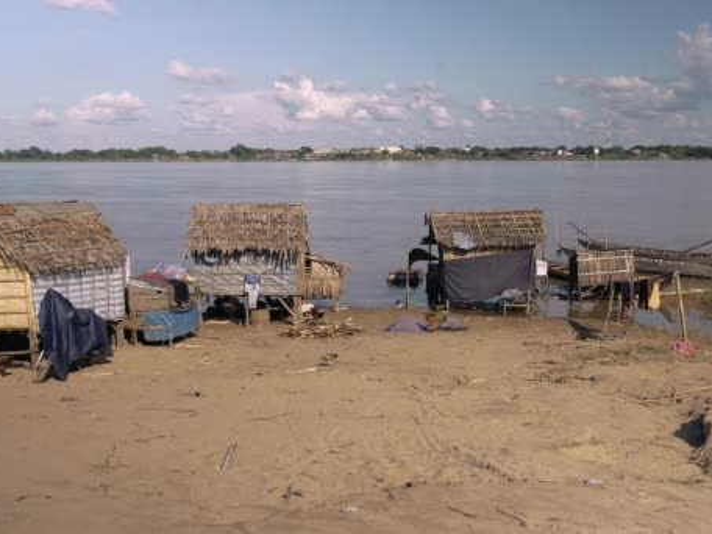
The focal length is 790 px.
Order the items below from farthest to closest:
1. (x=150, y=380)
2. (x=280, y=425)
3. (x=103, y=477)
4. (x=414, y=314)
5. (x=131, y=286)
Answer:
(x=414, y=314)
(x=131, y=286)
(x=150, y=380)
(x=280, y=425)
(x=103, y=477)

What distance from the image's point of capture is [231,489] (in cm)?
905

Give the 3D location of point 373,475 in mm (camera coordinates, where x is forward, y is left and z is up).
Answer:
(9428, -215, -2490)

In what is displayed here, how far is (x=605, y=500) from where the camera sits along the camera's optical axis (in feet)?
27.5

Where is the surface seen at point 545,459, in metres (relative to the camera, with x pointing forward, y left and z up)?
(9.85, -2.37, -2.41)

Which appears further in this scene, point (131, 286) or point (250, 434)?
point (131, 286)

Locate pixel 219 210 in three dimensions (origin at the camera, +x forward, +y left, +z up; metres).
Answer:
(19.13, 3.30, 1.38)

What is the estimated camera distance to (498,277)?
21.0m

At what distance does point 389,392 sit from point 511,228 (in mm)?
9773

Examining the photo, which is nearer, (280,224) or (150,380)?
(150,380)

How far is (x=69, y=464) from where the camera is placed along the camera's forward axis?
9770 mm

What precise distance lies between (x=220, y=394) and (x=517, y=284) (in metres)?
10.4

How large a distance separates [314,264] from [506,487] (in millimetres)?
11790

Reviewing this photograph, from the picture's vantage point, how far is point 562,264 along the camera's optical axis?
96.5 ft

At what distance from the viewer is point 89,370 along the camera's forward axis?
14714mm

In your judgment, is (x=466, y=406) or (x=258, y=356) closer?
(x=466, y=406)

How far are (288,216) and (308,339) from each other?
10.6ft

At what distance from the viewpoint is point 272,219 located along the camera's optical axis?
1908 centimetres

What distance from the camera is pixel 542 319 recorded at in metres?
20.9

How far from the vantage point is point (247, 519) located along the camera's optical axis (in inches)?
318

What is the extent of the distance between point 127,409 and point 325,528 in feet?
18.1

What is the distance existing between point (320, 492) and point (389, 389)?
438 centimetres

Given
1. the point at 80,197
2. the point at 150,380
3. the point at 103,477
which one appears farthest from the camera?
the point at 80,197
